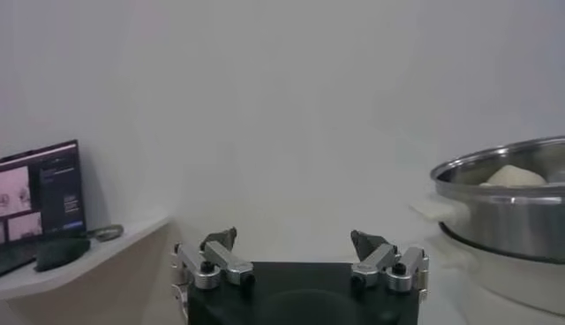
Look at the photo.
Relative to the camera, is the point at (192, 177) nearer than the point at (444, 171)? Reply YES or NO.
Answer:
NO
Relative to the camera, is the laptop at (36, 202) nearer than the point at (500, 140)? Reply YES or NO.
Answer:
NO
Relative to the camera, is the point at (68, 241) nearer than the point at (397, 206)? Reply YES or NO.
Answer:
YES
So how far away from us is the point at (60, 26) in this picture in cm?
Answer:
about 80.5 centimetres
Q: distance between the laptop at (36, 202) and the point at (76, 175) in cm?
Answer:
about 14.9 centimetres
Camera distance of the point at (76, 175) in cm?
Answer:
about 81.0 centimetres
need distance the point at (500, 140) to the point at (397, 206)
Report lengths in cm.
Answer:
about 26.5 centimetres
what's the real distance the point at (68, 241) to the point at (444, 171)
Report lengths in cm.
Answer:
about 69.7 centimetres
